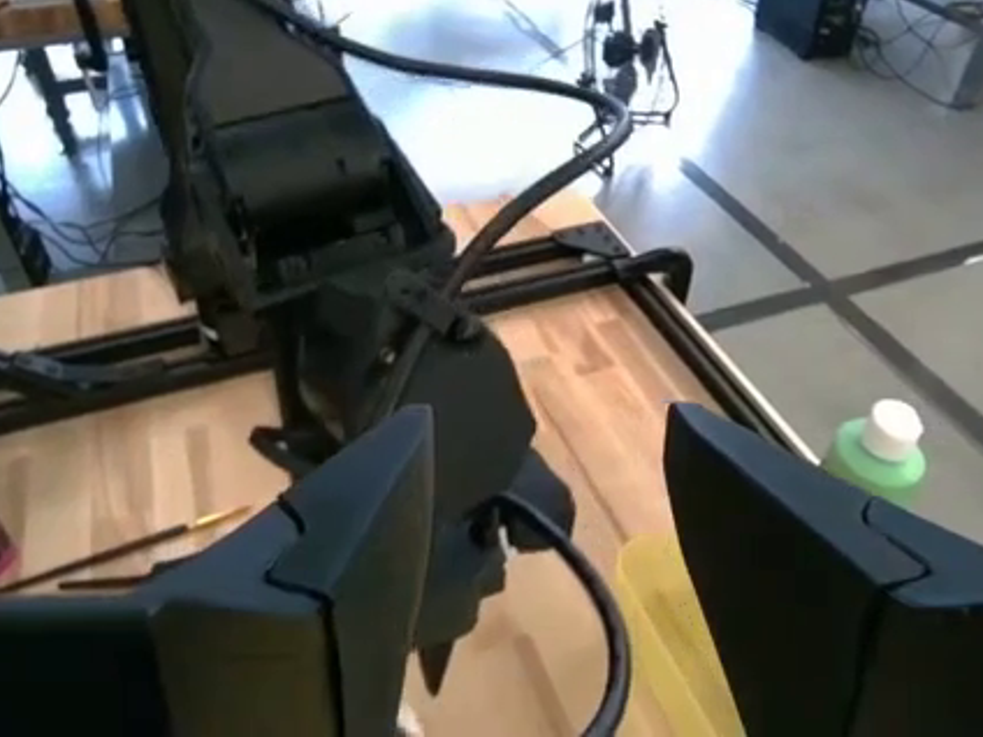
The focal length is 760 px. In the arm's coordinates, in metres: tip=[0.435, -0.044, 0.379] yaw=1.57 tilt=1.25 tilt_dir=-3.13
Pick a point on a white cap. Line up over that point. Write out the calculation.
White cap: at (893, 425)
Going straight down, the gripper lands: below the picture
Error right in the picture: about 0.200 m
Error up in the picture: about 0.206 m
Picture right, in the arm's axes = (cos(yaw), sin(yaw)) = (cos(1.57), sin(1.57)) = (0.001, 1.000)
Picture up, in the arm's axes = (-sin(yaw), cos(yaw)) = (-1.000, 0.001)
Move = error right * picture right + error up * picture up = 0.200 * (0.001, 1.000) + 0.206 * (-1.000, 0.001) = (-0.206, 0.200) m
Target = tip + move = (0.435, -0.044) + (-0.206, 0.200) = (0.229, 0.156) m
Distance to move = sqrt((-0.206)^2 + 0.200^2) = 0.287 m
Lined up already (within 0.02 m)? 0.287 >= 0.02, so no
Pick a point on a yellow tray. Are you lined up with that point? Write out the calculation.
Yellow tray: at (671, 670)
Going straight down, the gripper lands: below the picture
Error right in the picture: about 0.076 m
Error up in the picture: about 0.125 m
Picture right, in the arm's axes = (cos(yaw), sin(yaw)) = (cos(1.57), sin(1.57)) = (0.001, 1.000)
Picture up, in the arm's axes = (-sin(yaw), cos(yaw)) = (-1.000, 0.001)
Move = error right * picture right + error up * picture up = 0.076 * (0.001, 1.000) + 0.125 * (-1.000, 0.001) = (-0.125, 0.076) m
Target = tip + move = (0.435, -0.044) + (-0.125, 0.076) = (0.310, 0.032) m
Distance to move = sqrt((-0.125)^2 + 0.076^2) = 0.146 m
Lined up (within 0.02 m)? 0.146 >= 0.02, so no
